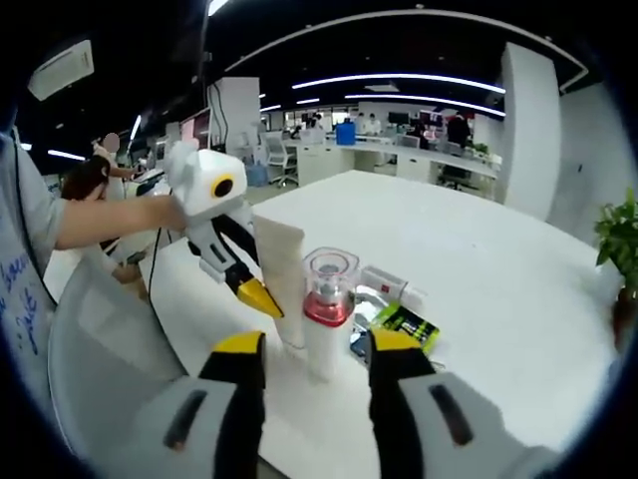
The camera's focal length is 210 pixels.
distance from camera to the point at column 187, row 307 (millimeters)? 311 millimeters.
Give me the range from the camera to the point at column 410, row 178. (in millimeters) 2102 millimeters.
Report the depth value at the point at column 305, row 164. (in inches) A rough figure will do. 115 inches.
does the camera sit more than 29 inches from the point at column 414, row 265 No.
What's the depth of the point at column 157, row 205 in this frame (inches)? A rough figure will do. 8 inches.
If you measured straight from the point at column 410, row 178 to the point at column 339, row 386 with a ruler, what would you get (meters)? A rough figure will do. 2.31 meters.
